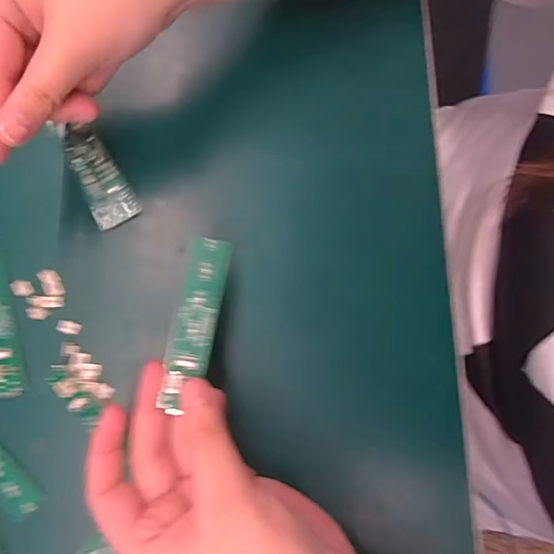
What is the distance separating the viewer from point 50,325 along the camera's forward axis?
0.248 meters

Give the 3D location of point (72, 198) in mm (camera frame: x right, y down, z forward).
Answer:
(-127, -48, 263)

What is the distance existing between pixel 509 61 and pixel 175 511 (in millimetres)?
653

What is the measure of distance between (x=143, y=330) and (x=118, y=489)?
0.086 metres

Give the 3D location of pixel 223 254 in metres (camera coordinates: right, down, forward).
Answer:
(-0.029, -0.012, 0.227)

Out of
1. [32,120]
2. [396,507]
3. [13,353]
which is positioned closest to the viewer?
[32,120]

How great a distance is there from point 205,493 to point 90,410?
0.094 meters

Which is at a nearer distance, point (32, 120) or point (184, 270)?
point (32, 120)

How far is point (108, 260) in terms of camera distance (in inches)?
10.35

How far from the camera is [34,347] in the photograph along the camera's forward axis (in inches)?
9.65

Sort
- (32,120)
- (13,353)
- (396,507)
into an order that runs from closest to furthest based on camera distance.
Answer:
(32,120), (13,353), (396,507)

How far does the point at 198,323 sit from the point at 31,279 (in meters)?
0.114

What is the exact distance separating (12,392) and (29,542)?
7.9 centimetres

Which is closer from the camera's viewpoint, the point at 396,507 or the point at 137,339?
the point at 137,339

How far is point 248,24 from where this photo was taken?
0.293 m

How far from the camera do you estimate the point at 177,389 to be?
0.211 m

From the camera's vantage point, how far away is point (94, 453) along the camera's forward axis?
198 mm

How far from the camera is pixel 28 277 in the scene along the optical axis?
0.252 m

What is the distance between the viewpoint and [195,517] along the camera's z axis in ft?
0.606

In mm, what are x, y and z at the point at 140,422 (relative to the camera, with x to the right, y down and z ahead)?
(-65, 67, 207)

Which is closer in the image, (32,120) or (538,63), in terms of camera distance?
(32,120)

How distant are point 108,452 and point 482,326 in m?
0.227

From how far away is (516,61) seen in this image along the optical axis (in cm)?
61.7
